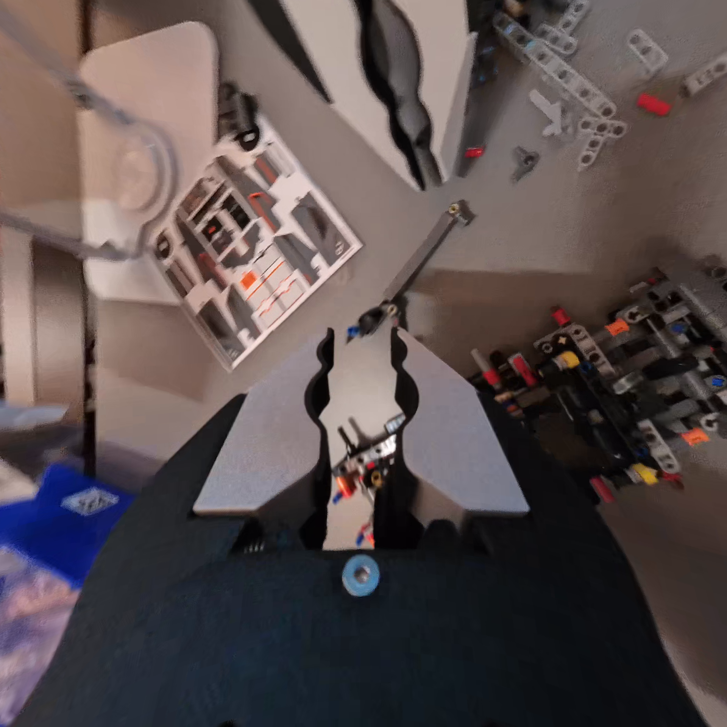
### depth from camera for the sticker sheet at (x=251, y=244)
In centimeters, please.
Roughly 25.1 centimeters.

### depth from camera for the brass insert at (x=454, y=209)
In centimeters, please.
Roughly 19.3 centimeters.

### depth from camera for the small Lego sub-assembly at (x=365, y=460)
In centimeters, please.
Roughly 21.2 centimeters.

